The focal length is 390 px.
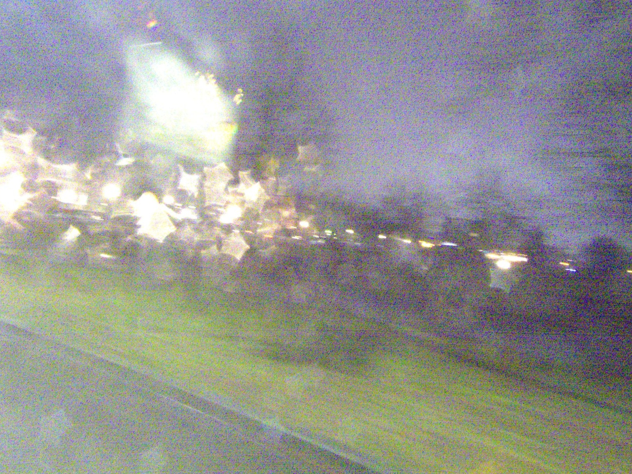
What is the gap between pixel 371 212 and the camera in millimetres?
47785

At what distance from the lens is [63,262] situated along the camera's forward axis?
1046cm

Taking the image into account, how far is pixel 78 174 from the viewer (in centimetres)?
1340

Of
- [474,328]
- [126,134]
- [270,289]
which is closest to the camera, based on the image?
[126,134]

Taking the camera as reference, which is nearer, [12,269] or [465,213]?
[12,269]

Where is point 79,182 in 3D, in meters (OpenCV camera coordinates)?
(-8.35, -1.86, 13.50)

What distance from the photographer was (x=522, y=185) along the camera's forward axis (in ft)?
118

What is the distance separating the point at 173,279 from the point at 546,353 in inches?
326

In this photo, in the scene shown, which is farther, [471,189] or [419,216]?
[419,216]

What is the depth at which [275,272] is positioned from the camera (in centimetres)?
1318

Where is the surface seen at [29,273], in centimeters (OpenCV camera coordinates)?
(-630, 77, 831)

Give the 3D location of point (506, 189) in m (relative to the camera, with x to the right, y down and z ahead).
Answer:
(16.41, -3.95, 34.57)

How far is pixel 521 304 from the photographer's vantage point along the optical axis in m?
12.1

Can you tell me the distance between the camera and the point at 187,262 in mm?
14197

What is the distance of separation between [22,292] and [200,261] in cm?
815

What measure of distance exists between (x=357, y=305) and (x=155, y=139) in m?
5.85

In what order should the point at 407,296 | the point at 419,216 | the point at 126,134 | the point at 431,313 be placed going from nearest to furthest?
1. the point at 126,134
2. the point at 431,313
3. the point at 407,296
4. the point at 419,216

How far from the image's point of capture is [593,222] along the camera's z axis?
10.6 metres

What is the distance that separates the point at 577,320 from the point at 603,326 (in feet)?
2.28

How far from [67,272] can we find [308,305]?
5543mm

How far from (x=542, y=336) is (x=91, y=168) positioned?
1444cm

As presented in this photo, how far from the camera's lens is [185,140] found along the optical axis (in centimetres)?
526

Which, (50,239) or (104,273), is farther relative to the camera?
(50,239)
